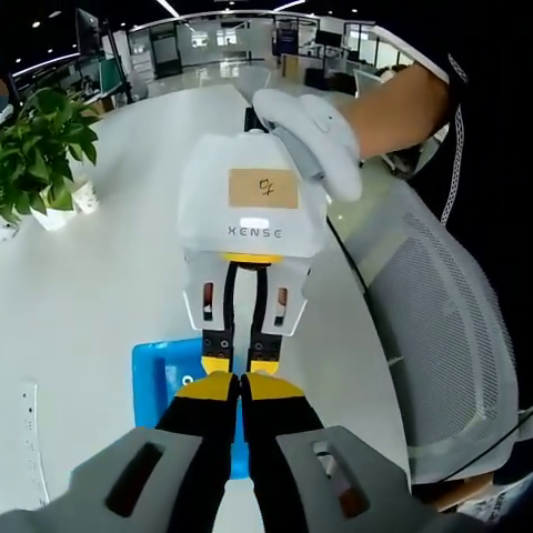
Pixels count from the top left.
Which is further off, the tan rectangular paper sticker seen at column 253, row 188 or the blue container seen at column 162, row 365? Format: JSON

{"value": "blue container"}

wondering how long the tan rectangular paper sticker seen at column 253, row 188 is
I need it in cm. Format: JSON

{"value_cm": 2.5}

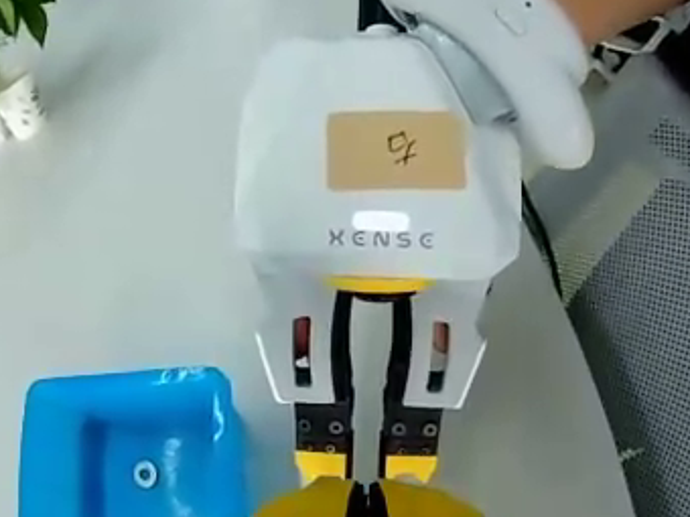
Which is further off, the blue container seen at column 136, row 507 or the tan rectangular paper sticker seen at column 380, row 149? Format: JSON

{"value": "blue container"}

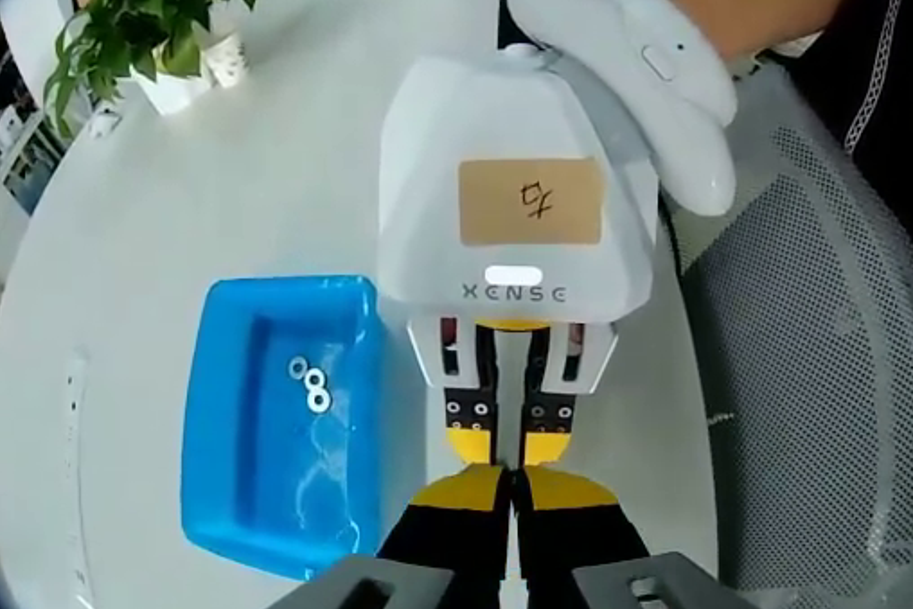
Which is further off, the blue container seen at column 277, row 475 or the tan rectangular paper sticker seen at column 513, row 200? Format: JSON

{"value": "blue container"}

